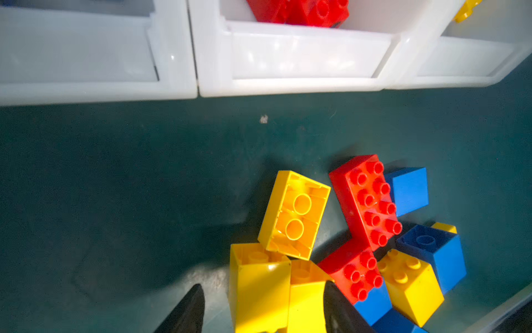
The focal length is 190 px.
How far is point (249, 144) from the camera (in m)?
0.129
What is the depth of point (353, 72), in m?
0.104
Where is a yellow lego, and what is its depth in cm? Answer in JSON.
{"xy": [298, 198], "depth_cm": 12.3}
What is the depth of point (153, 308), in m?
0.118
